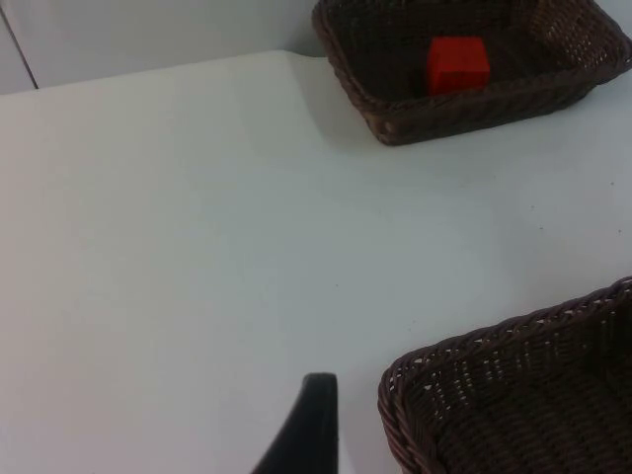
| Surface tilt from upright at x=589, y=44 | 21° |
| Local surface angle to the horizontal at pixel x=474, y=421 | 3° |
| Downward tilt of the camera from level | 52° |
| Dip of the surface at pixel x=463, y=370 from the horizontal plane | 70° |
